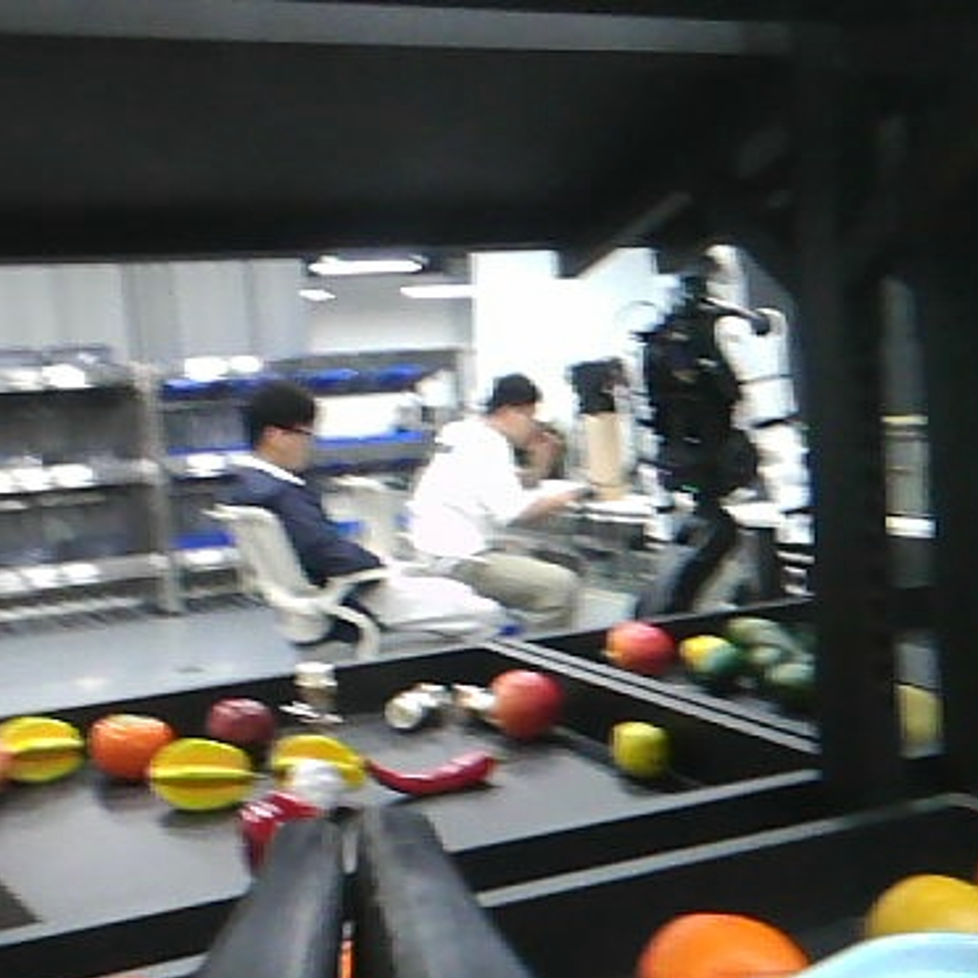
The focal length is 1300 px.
Can you tell how far the dark red apple at (523, 697) is from the camera in m? A rough figure will do.
Answer:
1.5
is the dark red apple at (523, 697) thinner than 0.04 m across
Answer:
no
